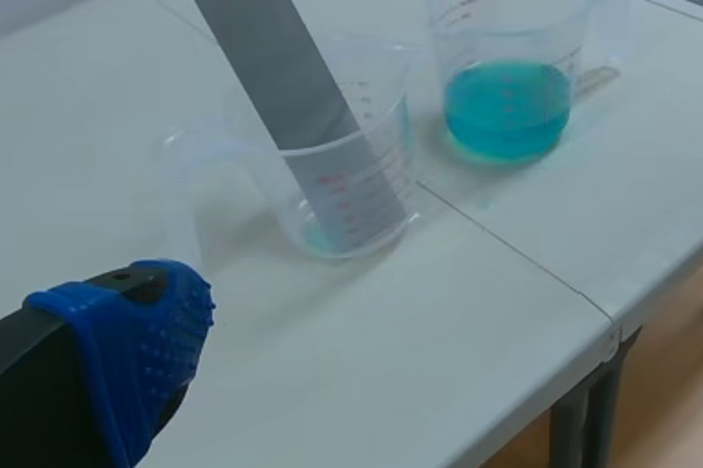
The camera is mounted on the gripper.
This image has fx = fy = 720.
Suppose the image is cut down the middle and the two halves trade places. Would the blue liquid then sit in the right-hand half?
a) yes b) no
b
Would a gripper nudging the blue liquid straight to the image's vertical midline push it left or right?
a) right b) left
b
